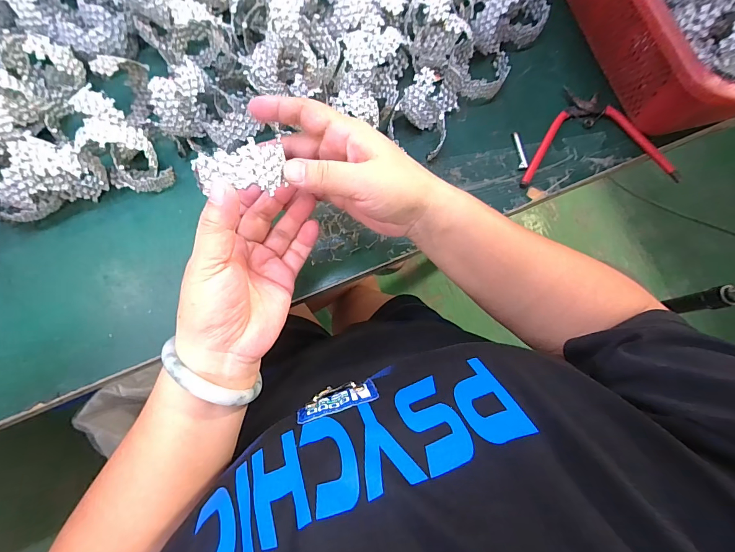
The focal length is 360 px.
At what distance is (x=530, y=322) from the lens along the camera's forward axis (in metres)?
0.296

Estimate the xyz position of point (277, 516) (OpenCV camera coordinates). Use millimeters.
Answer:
(-44, 117, 177)

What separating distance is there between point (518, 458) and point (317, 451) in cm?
10.5

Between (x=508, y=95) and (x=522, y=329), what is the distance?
262 mm

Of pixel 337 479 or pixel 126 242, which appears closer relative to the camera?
pixel 337 479

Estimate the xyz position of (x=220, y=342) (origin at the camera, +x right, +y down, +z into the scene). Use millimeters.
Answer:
(-89, 40, 219)

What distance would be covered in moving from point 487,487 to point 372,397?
0.274ft

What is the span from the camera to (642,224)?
3.733ft

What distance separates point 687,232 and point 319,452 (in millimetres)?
1343

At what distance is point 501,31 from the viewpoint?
0.400 metres

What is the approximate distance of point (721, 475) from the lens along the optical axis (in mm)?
138

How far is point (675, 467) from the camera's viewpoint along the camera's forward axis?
0.488ft

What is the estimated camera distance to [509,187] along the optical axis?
37.0 centimetres

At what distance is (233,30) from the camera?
1.210 feet

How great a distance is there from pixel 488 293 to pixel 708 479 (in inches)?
6.65

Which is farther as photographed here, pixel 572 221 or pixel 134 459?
pixel 572 221

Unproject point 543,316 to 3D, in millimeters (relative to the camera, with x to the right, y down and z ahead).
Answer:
(138, 32, 285)

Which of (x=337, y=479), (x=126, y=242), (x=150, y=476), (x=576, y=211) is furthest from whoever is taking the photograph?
(x=576, y=211)

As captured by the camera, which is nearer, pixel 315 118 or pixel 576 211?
pixel 315 118

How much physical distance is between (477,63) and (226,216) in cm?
35.5

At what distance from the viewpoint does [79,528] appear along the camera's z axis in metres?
0.224

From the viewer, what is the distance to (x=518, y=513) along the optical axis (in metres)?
0.156

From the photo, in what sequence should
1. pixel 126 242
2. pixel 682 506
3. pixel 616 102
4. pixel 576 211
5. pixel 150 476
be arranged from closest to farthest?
pixel 682 506, pixel 150 476, pixel 126 242, pixel 616 102, pixel 576 211
